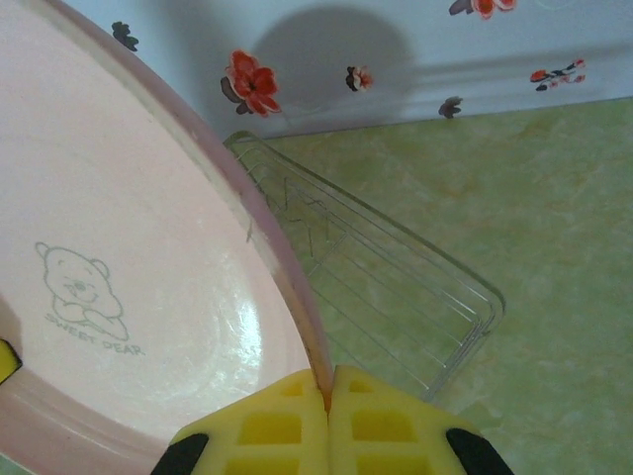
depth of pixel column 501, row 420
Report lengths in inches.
15.7 in.
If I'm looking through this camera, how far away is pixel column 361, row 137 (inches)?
24.1 in.
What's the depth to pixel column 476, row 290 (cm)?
46.5 cm.
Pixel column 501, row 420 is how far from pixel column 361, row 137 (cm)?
43.0 cm.
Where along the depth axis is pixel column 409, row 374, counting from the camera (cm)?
44.0 cm.
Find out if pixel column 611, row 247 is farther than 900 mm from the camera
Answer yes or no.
No.
